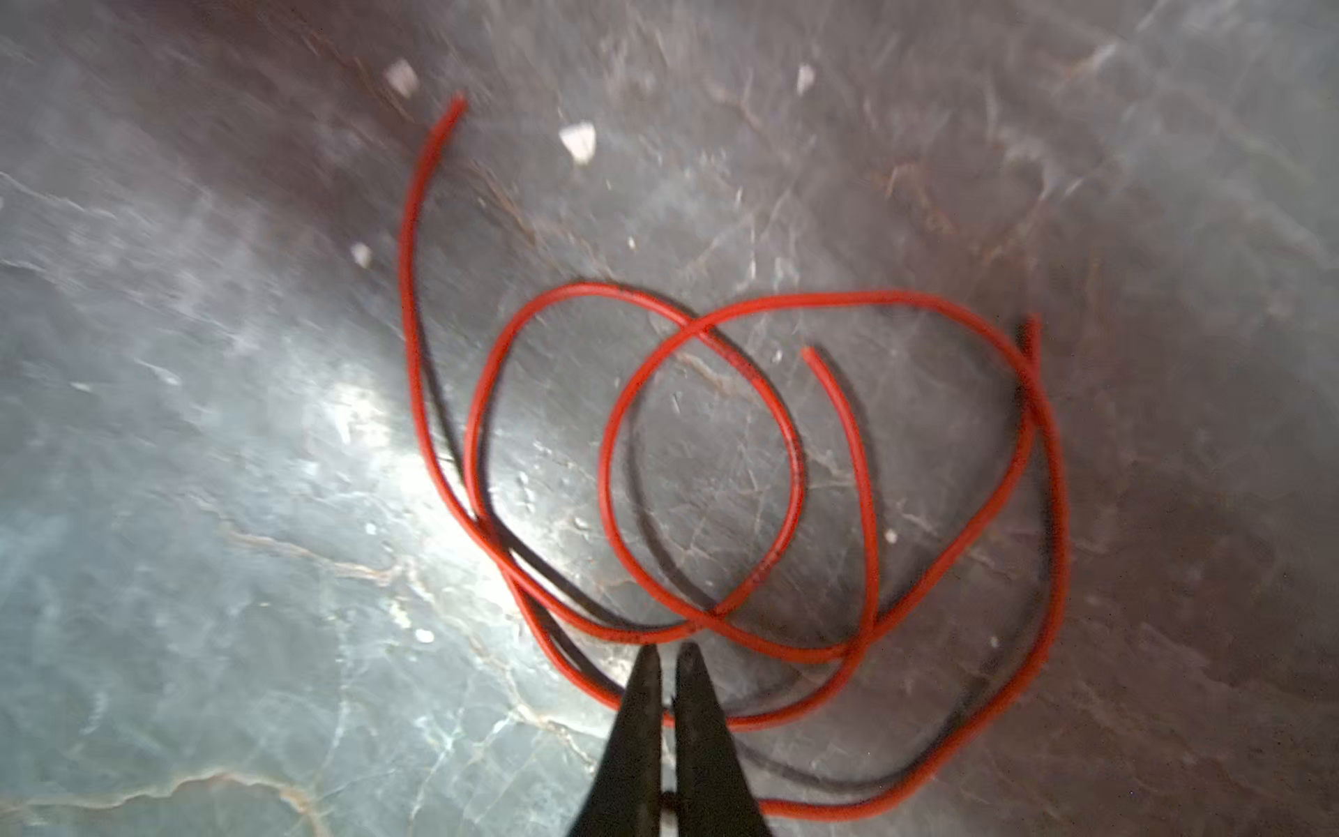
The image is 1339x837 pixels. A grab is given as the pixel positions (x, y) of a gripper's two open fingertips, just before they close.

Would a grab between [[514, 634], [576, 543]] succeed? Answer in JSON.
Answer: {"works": true}

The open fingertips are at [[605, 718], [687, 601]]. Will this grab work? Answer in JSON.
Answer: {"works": false, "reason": "misses"}

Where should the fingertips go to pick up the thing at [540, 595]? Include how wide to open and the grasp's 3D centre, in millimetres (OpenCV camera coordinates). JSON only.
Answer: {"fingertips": [[528, 639], [577, 548]], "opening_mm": 26, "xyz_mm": [-28, 45, 123]}

